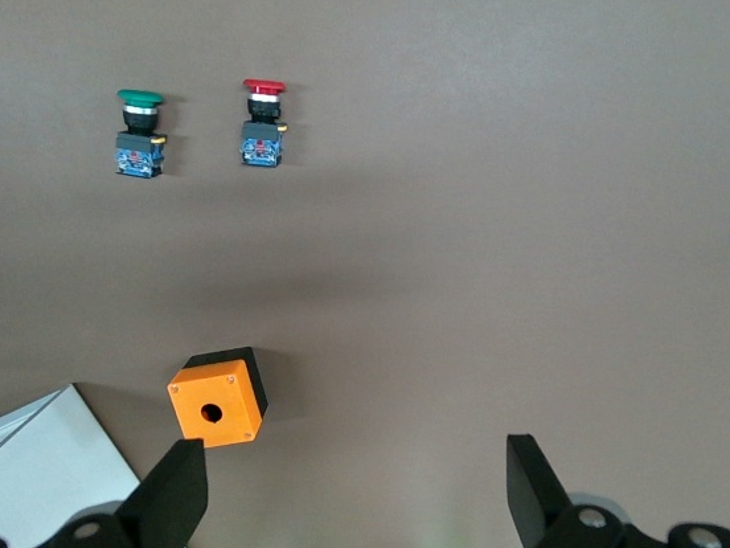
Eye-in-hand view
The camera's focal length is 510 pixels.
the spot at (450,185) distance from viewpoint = 50.8cm
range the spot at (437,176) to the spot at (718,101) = 28.1cm
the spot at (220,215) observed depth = 53.0cm
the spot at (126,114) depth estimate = 47.6cm
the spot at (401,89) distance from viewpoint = 48.2cm
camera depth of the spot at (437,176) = 50.6cm
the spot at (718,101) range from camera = 46.9cm
